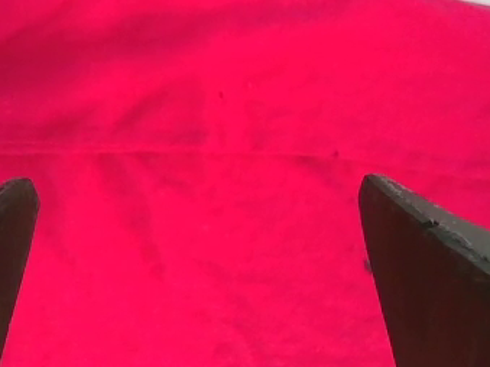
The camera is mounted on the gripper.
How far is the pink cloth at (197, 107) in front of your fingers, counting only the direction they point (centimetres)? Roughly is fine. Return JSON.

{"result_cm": 9}

